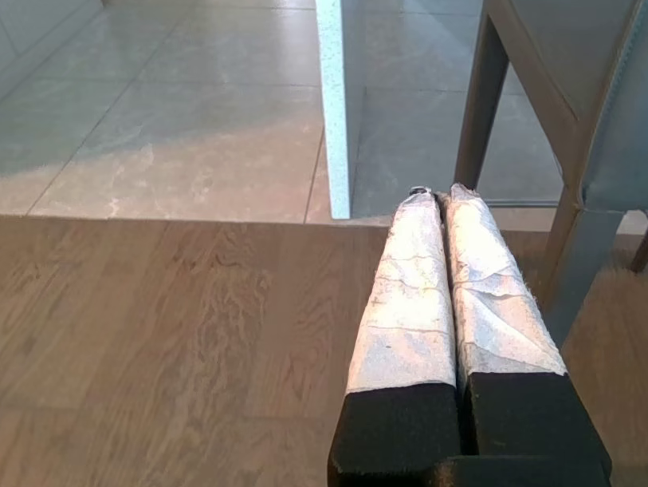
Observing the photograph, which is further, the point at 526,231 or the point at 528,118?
the point at 528,118

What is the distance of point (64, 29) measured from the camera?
1771 millimetres

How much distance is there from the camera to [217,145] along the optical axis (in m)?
1.35

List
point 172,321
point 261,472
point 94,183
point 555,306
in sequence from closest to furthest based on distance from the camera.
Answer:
1. point 555,306
2. point 261,472
3. point 172,321
4. point 94,183

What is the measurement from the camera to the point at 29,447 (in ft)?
2.73

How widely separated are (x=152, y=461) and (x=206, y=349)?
0.636ft

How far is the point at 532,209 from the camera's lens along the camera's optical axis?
44.16 inches

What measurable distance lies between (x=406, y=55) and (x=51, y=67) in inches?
42.78

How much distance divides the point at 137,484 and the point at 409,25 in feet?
5.32

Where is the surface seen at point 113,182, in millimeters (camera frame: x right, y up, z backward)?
(-473, 140, -1252)

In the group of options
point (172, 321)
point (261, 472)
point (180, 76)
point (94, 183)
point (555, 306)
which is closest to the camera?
point (555, 306)

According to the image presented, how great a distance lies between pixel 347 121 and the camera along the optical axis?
96.9 cm

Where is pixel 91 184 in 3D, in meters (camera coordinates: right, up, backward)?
(-0.520, 0.135, -1.251)

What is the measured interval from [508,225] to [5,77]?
4.612 feet

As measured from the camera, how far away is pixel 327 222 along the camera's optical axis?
1125 millimetres

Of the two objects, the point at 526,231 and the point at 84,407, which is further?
the point at 526,231

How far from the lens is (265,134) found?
137.3 cm

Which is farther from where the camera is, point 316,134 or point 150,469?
point 316,134

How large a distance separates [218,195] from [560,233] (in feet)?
2.98

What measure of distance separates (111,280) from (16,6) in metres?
1.01

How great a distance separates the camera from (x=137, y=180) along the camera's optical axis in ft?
4.11

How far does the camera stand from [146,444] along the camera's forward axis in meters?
0.82

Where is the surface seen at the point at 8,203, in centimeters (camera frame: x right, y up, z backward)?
(-67.5, 8.6, -121.5)
